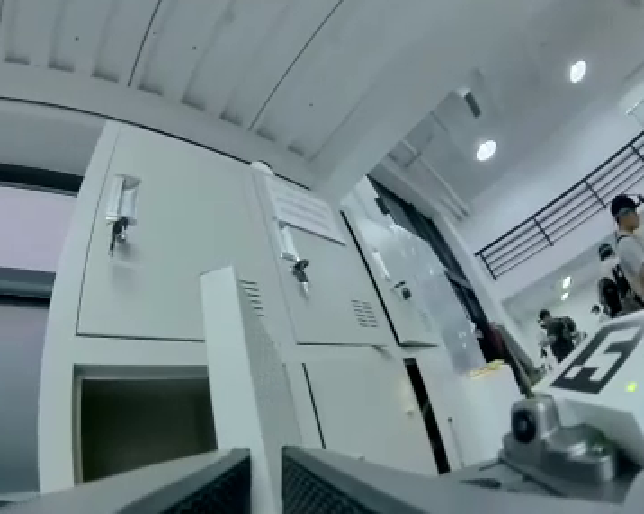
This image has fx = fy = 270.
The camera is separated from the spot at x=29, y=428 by 0.429 m.
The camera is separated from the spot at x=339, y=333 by 0.467 m.
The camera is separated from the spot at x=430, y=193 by 5.591 m.
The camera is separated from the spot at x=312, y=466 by 0.080 m.
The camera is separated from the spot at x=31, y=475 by 0.349 m.
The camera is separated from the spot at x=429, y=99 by 1.503 m.
